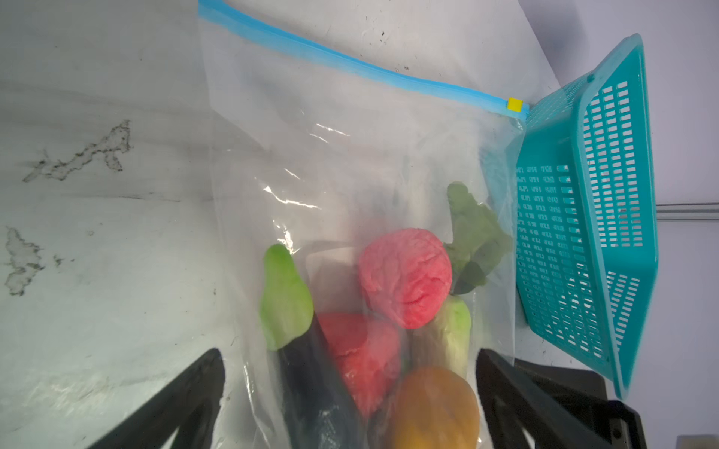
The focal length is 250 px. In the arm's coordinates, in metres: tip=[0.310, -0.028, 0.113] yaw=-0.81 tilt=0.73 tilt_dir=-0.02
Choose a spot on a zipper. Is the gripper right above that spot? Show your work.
Zipper: pixel (350, 66)
Where the gripper would land: (304, 328)
Error right in the picture ≈ 0.056 m
Error up in the picture ≈ 0.170 m
Picture right, in the arm's axes = (cos(yaw), sin(yaw)) = (cos(-0.81), sin(-0.81)) = (0.689, -0.724)
Picture up, in the arm's axes = (-sin(yaw), cos(yaw)) = (0.724, 0.689)
Move = error right * picture right + error up * picture up = 0.056 * (0.689, -0.724) + 0.170 * (0.724, 0.689) = (0.162, 0.077) m
New position = tip + move = (0.310, -0.028) + (0.162, 0.077) = (0.472, 0.049) m
Distance to move = sqrt(0.162^2 + 0.077^2) = 0.179 m
Lined up (within 0.02 m)? 0.179 >= 0.02, so no
